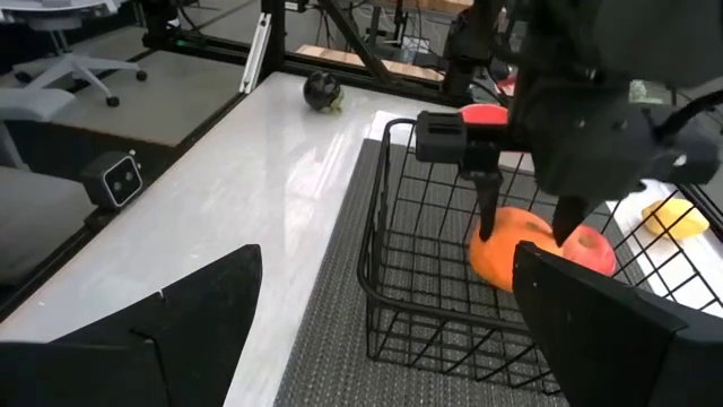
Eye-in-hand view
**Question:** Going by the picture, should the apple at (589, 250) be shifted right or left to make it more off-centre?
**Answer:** right

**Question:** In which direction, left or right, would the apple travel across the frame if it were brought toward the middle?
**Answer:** left

